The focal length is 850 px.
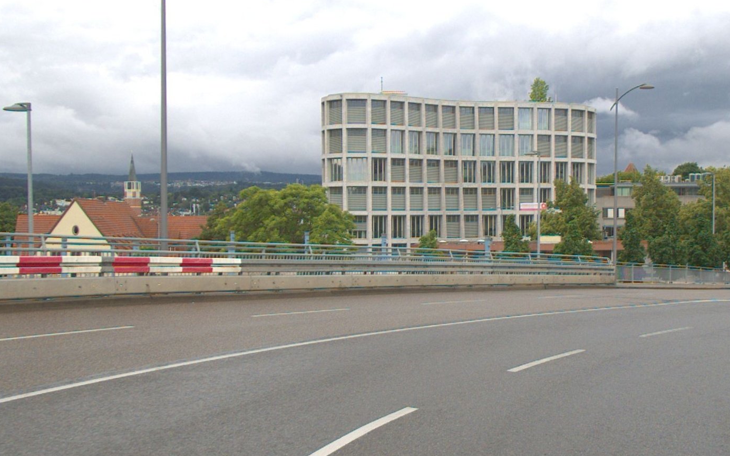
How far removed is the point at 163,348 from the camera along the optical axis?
37.3 ft

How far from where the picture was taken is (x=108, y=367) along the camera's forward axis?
9863 millimetres

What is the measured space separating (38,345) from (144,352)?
154 centimetres

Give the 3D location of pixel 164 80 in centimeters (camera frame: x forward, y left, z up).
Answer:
(1962, 450, 315)

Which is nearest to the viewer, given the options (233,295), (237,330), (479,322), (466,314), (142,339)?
(142,339)

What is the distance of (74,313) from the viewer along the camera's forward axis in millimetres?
15623

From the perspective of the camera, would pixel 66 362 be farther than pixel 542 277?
No

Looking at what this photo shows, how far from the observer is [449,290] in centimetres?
2751

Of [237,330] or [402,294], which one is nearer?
[237,330]

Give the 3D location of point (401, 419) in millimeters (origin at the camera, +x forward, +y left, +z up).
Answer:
(7427, -324, -1604)

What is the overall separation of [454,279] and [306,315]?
1185 centimetres

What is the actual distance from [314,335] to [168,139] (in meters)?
8.08

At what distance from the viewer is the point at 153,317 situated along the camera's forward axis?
1546 centimetres

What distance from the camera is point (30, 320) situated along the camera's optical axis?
46.8 feet

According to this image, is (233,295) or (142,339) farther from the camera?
(233,295)

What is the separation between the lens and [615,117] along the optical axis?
3798 centimetres

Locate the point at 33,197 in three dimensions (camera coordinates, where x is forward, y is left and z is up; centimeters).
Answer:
(2167, 814, 71)

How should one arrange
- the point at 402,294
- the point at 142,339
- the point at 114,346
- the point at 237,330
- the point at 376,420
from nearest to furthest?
the point at 376,420
the point at 114,346
the point at 142,339
the point at 237,330
the point at 402,294

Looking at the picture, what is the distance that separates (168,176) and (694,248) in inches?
1673

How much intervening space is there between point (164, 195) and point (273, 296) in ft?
11.8

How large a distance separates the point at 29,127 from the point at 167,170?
167 inches

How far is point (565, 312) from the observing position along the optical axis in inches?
771

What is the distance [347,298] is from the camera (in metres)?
22.2
